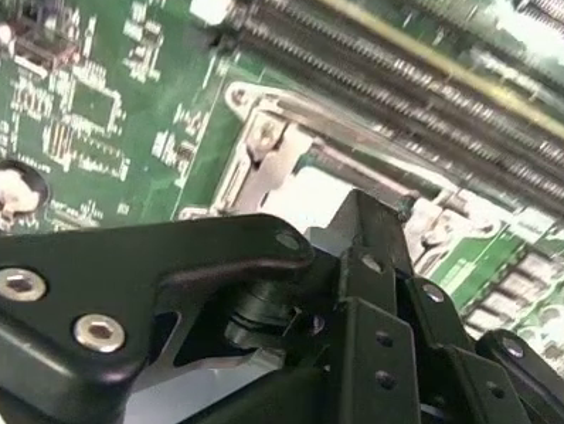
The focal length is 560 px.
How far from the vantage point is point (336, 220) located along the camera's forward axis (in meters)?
0.158

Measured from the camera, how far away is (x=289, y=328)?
0.113 meters

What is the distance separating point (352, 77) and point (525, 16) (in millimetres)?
52

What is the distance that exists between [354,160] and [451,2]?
0.186ft

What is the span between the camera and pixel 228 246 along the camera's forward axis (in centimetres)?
10.3

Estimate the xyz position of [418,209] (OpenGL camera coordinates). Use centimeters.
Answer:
(4.7, 0.1, -18.9)

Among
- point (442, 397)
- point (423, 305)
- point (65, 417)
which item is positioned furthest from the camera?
point (423, 305)

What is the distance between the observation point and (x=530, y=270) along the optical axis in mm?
192

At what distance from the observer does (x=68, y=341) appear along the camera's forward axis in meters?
0.070

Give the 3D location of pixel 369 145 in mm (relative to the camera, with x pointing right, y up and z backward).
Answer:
(29, 22, -186)

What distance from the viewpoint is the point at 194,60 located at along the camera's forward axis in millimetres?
187

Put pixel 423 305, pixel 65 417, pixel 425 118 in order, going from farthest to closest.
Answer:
pixel 425 118 > pixel 423 305 > pixel 65 417

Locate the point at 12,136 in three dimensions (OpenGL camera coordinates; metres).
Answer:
(-0.102, 0.028, -0.222)

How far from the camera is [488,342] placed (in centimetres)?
11.6

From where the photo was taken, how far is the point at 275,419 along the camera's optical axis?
76 mm

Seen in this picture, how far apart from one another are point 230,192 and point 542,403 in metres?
0.130

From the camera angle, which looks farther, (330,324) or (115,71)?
(115,71)

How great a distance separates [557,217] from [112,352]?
160mm

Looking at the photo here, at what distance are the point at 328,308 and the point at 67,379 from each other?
0.059m

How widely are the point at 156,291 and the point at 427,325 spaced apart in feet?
0.182

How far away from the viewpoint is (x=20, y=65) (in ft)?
0.668

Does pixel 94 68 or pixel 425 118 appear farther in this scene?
pixel 94 68

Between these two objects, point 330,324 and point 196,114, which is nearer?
point 330,324
